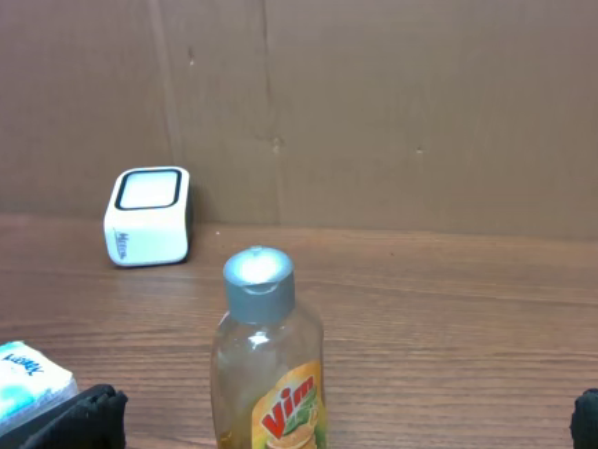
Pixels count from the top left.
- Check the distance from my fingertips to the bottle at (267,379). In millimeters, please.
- 122 mm from the fingertips.
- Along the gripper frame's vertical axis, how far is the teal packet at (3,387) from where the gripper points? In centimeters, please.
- Go 7.0 cm down.
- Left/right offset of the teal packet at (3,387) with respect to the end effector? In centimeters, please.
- 16.1 cm to the left, roughly.
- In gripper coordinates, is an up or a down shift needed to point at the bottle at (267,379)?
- You'd move down.
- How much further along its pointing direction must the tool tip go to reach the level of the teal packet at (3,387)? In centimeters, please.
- 8.2 cm ahead.
